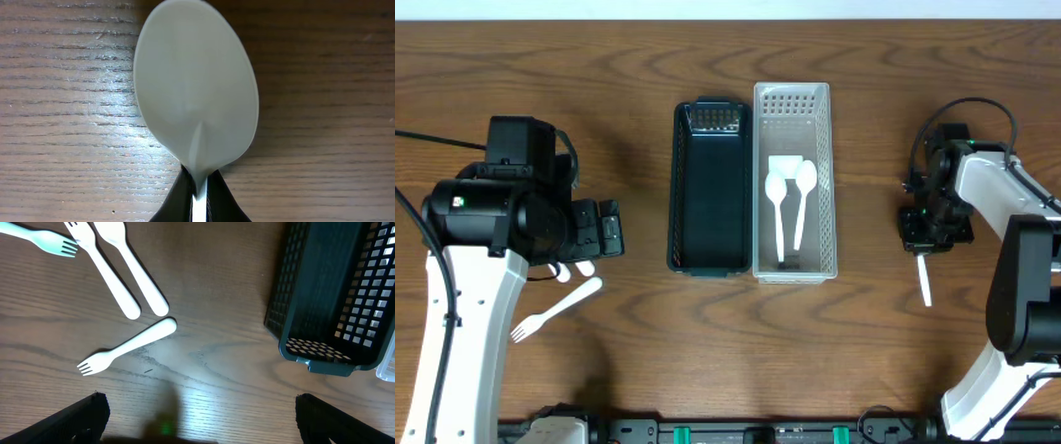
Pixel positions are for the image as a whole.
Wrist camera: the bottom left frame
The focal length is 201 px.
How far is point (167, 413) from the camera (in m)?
0.33
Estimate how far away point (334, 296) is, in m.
0.29
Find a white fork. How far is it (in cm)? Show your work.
Pixel: (127, 345)
Endpoints: (80, 370), (176, 322)
Size in the image = √((176 - 80)² + (370 - 322)²) = 107 px
Physical size ≈ 16.1 cm
Depth = focal length × physical size / size in the image = 201 × 16.1 / 107 = 30.2 cm
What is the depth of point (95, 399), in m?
0.09
